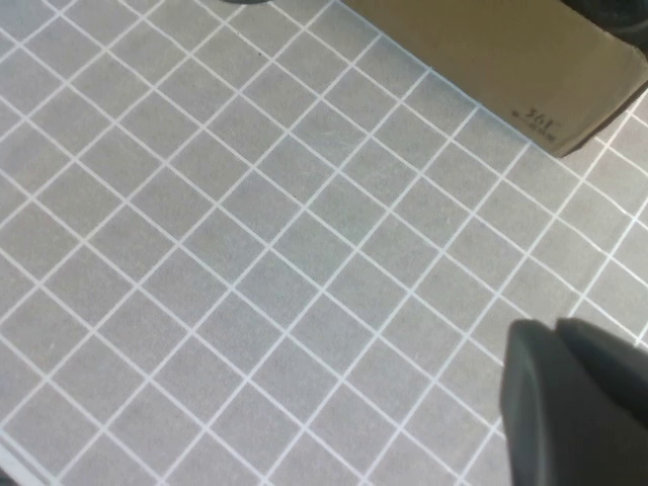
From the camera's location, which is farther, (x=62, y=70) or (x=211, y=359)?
(x=62, y=70)

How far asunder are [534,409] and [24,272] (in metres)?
0.400

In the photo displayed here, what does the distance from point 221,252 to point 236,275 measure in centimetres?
2.0

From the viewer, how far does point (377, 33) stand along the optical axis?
0.490m

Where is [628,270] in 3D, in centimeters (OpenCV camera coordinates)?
(22.8, 1.5, 44.9)

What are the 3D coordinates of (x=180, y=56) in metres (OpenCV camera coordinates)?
(-0.103, -0.148, 0.466)

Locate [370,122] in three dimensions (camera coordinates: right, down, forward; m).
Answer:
(0.041, -0.098, 0.465)

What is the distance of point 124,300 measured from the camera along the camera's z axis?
1.326ft

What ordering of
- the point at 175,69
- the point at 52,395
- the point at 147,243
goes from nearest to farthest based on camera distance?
the point at 52,395 < the point at 147,243 < the point at 175,69

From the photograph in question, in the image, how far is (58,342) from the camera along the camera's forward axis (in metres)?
0.391

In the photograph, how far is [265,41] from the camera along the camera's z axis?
478 millimetres

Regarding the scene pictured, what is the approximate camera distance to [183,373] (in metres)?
0.393

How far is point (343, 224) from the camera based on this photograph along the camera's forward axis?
43.7 cm

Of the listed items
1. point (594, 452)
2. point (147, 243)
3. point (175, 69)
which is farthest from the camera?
point (175, 69)

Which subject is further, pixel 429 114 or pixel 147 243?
pixel 429 114

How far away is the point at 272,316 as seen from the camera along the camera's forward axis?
41.1cm

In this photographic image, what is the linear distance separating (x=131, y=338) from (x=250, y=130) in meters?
0.172

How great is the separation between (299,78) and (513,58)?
0.514 ft

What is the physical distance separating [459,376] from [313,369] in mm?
98

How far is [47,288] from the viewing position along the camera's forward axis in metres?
0.402

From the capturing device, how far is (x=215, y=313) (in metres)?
0.407

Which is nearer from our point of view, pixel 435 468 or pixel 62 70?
pixel 435 468

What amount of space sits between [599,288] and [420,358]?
0.145m
